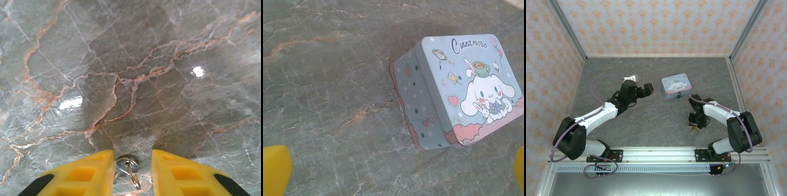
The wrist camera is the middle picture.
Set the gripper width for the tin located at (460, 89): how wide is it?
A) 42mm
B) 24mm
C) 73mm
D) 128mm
D
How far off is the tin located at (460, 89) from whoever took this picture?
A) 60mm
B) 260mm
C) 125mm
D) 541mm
B
